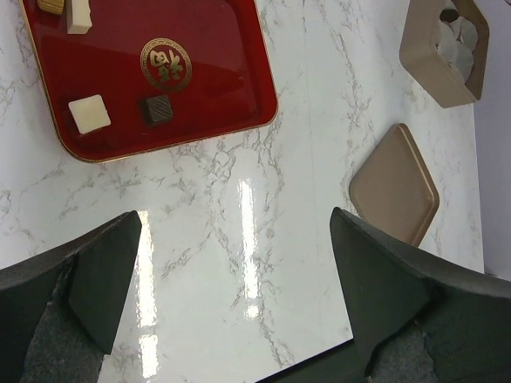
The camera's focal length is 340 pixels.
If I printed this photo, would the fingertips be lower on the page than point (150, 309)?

no

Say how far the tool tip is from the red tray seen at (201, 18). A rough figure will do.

12 inches

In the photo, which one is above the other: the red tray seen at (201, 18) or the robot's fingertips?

the red tray seen at (201, 18)

